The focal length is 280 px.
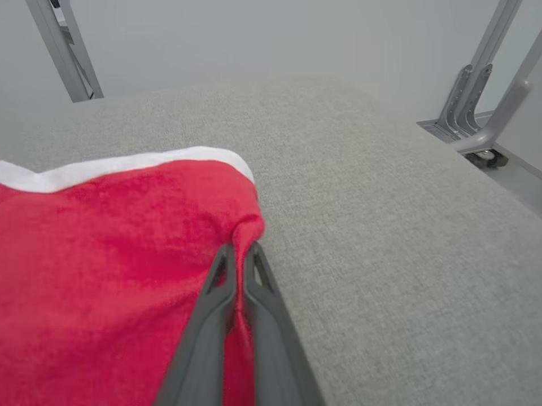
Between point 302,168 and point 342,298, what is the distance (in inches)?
4.20

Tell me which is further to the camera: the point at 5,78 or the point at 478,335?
the point at 5,78

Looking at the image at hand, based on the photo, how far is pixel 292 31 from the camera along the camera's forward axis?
1.996 feet

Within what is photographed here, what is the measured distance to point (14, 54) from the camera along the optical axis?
0.445 m

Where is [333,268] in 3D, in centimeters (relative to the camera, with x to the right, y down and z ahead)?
(3.4, 3.6, 15.8)

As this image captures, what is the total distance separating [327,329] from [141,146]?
20.2cm

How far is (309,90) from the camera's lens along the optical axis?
33.9 cm

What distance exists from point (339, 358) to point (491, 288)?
9.0 centimetres

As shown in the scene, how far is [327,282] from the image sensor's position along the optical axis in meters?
0.152

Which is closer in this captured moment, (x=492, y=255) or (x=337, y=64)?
(x=492, y=255)

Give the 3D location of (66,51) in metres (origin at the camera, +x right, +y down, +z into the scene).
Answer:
(-0.395, -0.297, 0.482)

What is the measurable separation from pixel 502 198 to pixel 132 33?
619mm

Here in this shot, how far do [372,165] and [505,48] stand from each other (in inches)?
33.92

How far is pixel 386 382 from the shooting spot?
0.119 meters

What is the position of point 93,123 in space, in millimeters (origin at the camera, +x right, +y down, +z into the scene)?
(-181, -82, 260)

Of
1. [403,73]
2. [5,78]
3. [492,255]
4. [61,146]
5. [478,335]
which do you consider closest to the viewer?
[478,335]

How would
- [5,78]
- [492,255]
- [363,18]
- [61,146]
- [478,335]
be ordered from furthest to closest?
[363,18]
[5,78]
[61,146]
[492,255]
[478,335]

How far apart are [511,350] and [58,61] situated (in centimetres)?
71.6

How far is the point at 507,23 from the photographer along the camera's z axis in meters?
0.727

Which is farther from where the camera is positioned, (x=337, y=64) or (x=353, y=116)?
(x=337, y=64)

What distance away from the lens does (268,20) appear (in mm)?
577

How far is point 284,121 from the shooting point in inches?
10.90

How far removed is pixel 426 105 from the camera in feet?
2.903
